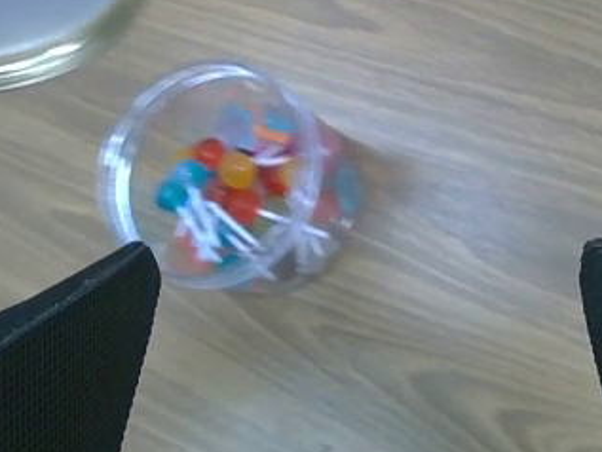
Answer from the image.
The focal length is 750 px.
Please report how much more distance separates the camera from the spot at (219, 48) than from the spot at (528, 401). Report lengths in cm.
7.5 centimetres

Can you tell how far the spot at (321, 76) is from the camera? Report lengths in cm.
32.9 centimetres

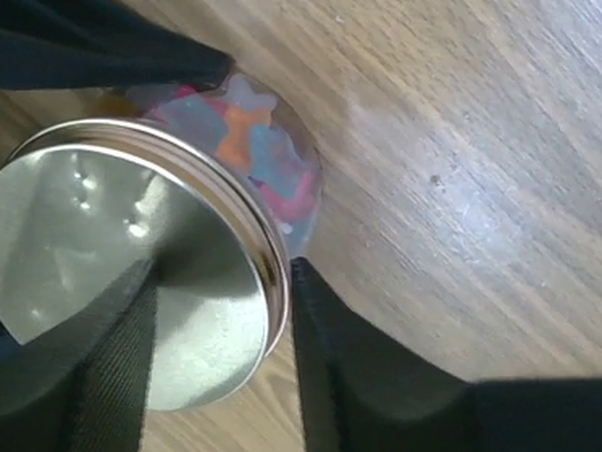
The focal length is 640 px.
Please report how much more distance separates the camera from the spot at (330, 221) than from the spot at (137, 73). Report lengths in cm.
4.9 centimetres

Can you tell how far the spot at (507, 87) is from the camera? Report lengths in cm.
17.6 centimetres

